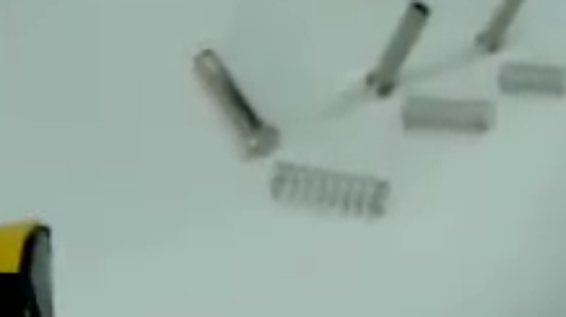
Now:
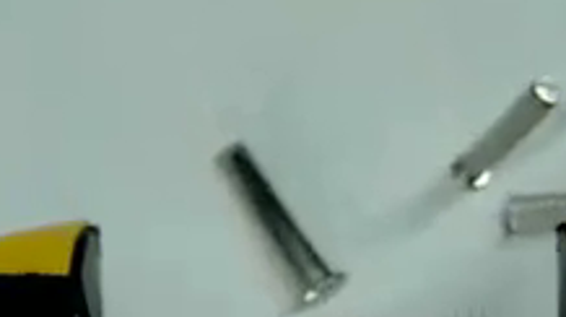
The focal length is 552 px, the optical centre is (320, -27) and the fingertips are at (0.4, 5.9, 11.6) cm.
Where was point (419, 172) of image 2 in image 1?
[343, 78]
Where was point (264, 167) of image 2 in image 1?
[226, 65]
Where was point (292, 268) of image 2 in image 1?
[243, 125]
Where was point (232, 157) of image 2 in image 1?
[202, 59]
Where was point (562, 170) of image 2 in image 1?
[458, 87]
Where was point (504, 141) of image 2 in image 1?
[399, 53]
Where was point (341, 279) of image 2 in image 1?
[277, 135]
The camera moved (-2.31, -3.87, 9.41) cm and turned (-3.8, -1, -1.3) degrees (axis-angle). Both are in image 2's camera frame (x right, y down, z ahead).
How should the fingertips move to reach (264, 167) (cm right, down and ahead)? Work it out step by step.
Same point in image 1: (226, 65)
Lens distortion: small
With the camera's turn undone = (226, 65) rotated by (3.8, 1, 1.3) degrees = (235, 26)
Disparity in y = 26 - 167 = -141 px
Pixels from centre = 26 - (-27) = 53 px
Depth = (focal length × move down - pixels from centre × move ahead) / disparity = (552 × (-3.87) - 53 × 9.41) / (-141) = (-2136.24 - 498.73) / (-141) = -2634.97 / (-141) = 18.7 cm
Right of the camera ≈ -2.0 cm
Down from the camera ≈ 6.9 cm
Offset = (right, down, depth) - fingertips = (-2.0, 6.9, 18.7) - (0.4, 5.9, 11.6) = (-2.4, 1.0, 7.1) cm
Would closing now pinch that exact spot? no
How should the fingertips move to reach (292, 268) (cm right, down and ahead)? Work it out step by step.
Same point in image 1: (243, 125)
Lens distortion: too large to triangulate
Depth by eye ≈ 15.0 cm
Right of the camera ≈ -0.9 cm
Down from the camera ≈ 8.9 cm
Offset = (right, down, depth) - fingertips = (-0.9, 8.9, 15.0) - (0.4, 5.9, 11.6) = (-1.3, 3.0, 3.4) cm
Would closing now pinch that exact spot? no
